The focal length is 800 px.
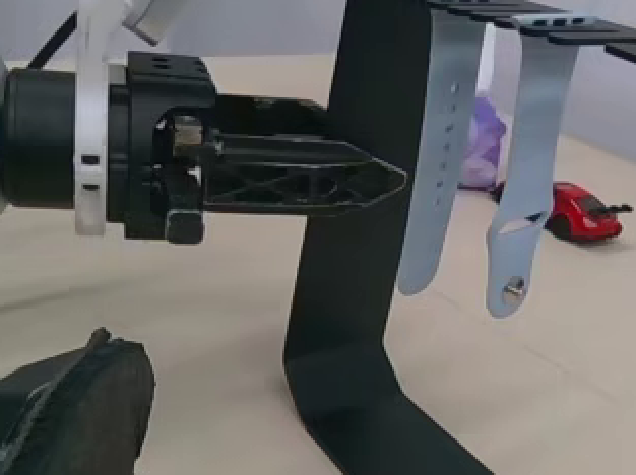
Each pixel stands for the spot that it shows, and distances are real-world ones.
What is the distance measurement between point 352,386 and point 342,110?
11.7 centimetres

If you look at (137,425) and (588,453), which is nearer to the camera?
(137,425)

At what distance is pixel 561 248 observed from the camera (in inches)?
20.72

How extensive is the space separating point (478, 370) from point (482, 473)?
0.074 meters

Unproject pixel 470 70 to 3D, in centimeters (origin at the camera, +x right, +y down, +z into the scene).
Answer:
(5.0, -5.5, 26.5)

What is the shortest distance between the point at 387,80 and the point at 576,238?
12.54 inches

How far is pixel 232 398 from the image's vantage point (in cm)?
32.0

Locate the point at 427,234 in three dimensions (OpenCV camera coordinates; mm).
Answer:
(41, -1, 299)

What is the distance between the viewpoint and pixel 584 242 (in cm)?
54.4

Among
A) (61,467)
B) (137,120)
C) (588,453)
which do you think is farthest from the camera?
(588,453)

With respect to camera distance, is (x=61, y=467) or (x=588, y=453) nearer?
(x=61, y=467)

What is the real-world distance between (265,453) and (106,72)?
145 mm

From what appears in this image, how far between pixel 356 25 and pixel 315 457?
6.09 inches

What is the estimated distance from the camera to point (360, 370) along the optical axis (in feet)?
1.096

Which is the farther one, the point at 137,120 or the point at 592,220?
the point at 592,220

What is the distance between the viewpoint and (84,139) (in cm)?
25.0

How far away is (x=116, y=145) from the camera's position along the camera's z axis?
253 millimetres

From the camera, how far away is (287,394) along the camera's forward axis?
1.078ft

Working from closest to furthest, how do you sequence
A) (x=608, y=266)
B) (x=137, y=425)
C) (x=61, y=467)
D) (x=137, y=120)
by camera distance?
(x=61, y=467) → (x=137, y=425) → (x=137, y=120) → (x=608, y=266)

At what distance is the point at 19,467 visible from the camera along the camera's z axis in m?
0.066

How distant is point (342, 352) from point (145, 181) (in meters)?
0.120

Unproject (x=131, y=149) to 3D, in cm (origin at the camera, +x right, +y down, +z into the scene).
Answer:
(-5.8, -2.7, 25.3)

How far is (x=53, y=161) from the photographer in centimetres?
25.5
